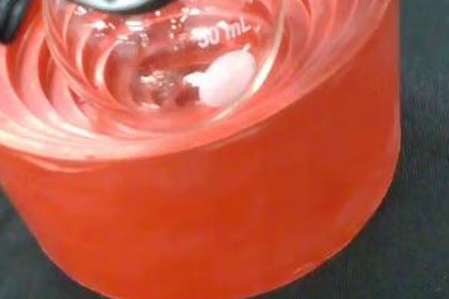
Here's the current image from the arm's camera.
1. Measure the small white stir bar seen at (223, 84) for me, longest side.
1.3cm
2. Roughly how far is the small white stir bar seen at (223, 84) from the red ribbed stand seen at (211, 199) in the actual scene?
2.7cm
